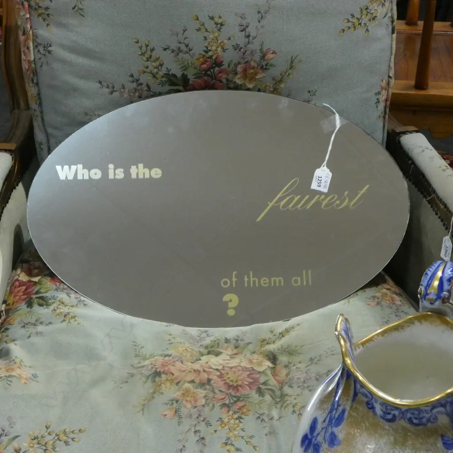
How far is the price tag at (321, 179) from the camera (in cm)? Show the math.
Opposite edges: (325, 166), (318, 191)
True span ≈ 3.8 cm
Apparent span = √((325 - 318)² + (191 - 166)²) = 26 px
Focal length ≈ 1270 px
Distance = focal length · true span / apparent span = 1270 · 3.8 / 26 = 185.6 cm
